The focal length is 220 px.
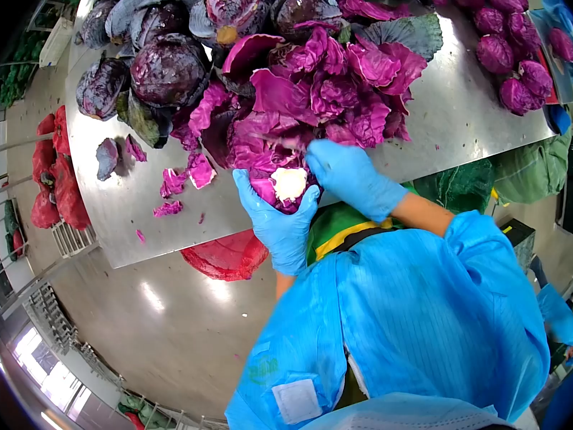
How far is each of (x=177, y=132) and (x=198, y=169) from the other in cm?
9.4

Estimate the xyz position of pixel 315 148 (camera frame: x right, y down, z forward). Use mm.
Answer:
(39, -92, 292)

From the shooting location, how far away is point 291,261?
0.319 m

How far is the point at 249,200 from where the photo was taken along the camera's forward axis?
31.9 centimetres

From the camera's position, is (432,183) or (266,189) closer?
(266,189)

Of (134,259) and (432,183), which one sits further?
(432,183)

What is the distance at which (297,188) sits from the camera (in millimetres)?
300

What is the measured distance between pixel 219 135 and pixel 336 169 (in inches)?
9.17

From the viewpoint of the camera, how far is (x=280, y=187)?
29.9 cm

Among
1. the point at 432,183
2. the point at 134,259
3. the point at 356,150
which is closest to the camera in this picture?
the point at 356,150

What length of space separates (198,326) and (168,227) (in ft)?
5.319

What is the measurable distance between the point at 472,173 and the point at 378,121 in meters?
0.820

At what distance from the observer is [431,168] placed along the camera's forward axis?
37.7 cm

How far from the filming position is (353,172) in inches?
10.96

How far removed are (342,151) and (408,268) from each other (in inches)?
6.78

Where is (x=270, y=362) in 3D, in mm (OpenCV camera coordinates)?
(-20, 160, 201)

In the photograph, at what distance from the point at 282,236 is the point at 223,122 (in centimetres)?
23.6

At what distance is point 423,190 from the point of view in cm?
99.9

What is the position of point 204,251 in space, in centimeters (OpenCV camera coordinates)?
(-55.5, 24.6, 141.3)

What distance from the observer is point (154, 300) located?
5.302 ft

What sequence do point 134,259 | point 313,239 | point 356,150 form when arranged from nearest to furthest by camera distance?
1. point 356,150
2. point 313,239
3. point 134,259

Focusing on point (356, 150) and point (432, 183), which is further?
point (432, 183)

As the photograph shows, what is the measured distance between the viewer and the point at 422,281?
178 millimetres
